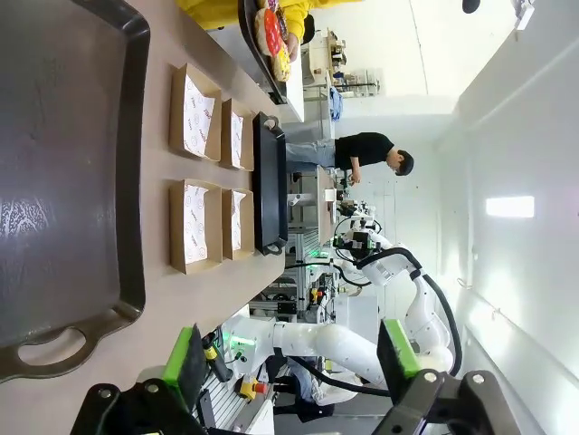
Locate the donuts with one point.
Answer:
[271, 32]

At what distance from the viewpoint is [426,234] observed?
4479 millimetres

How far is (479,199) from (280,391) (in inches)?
122.24

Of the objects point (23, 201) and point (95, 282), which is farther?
point (95, 282)

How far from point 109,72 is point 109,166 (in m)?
0.116

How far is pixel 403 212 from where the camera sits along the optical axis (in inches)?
179.69

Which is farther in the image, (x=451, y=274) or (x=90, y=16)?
(x=451, y=274)

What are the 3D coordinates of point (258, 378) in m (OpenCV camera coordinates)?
(-0.119, 0.601, 1.162)

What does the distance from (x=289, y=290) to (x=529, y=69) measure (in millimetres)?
2886

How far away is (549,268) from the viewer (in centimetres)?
204.1

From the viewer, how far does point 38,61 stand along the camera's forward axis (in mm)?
220

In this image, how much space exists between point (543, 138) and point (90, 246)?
3016 millimetres

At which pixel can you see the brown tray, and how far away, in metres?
(54, 181), 0.259 metres

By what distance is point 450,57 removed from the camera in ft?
12.829

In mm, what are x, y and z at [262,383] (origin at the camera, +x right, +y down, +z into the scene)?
(-95, 583, 1085)

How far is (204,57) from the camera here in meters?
0.568

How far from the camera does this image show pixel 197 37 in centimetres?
54.0

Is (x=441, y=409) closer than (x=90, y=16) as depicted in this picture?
Yes

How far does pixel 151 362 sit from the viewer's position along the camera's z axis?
0.402 m
